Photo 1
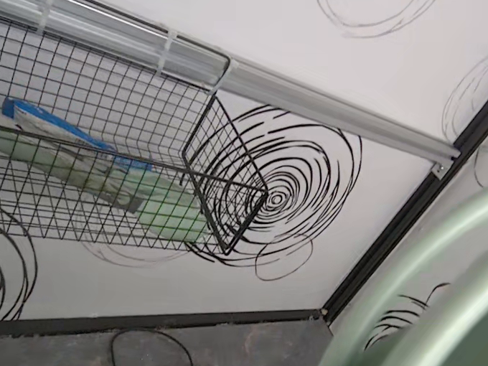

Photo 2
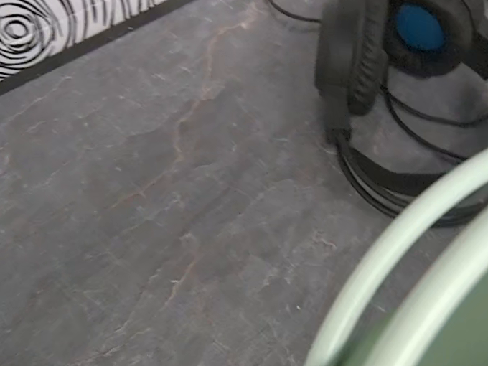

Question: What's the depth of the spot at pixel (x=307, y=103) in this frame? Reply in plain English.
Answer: The camera is 47.3 centimeters from the spot at pixel (x=307, y=103).

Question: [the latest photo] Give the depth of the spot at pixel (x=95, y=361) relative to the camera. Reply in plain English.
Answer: 38.8 centimeters or so.

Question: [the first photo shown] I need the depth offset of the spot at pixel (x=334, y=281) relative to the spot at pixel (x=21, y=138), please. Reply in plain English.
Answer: Around 65.9 centimeters deeper.

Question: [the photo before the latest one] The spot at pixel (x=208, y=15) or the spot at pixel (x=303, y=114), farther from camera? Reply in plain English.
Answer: My answer is the spot at pixel (x=303, y=114).

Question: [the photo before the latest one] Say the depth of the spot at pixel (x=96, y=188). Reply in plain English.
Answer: Around 38.2 centimeters.

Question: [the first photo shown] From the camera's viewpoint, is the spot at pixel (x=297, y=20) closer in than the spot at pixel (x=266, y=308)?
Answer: Yep.

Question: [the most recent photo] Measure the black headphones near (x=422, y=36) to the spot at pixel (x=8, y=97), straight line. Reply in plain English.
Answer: They're about 41.2 centimeters apart.

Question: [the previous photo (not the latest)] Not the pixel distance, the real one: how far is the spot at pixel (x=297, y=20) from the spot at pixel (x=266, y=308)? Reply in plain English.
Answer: I'd say 55.4 centimeters.

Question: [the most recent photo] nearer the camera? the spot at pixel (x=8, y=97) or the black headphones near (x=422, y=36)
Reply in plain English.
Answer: The closer one is the black headphones near (x=422, y=36).

